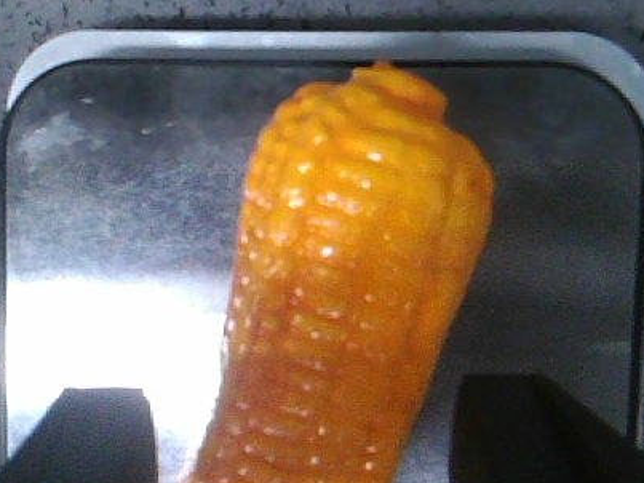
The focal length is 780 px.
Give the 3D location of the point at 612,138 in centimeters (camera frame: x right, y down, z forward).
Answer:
(5.8, -2.1, 16.0)

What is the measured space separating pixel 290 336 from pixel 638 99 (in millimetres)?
100

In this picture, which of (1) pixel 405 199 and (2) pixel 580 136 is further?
(2) pixel 580 136

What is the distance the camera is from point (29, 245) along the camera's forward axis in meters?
0.174

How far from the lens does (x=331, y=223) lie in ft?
0.404

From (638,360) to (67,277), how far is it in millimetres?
122

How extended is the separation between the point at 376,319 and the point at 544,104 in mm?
64

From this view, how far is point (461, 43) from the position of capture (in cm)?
17.7

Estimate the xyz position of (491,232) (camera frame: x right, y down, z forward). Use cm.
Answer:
(3.5, -0.2, 16.5)

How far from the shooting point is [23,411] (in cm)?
17.8

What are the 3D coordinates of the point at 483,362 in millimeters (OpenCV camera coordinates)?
(34, 25, 168)

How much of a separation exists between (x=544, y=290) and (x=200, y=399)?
77 millimetres

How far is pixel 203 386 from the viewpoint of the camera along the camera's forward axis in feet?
0.570

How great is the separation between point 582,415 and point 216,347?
9.8 cm

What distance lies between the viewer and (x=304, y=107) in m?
0.129

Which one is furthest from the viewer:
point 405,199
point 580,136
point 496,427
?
point 580,136

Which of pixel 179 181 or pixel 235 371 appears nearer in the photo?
pixel 235 371

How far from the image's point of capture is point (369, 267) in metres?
0.124

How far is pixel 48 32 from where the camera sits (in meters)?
0.200

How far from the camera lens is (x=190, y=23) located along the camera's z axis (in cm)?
20.0

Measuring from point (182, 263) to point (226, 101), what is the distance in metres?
0.036

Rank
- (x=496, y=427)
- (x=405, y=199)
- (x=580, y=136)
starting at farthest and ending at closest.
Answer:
(x=580, y=136), (x=405, y=199), (x=496, y=427)

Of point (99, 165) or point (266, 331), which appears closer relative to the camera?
point (266, 331)
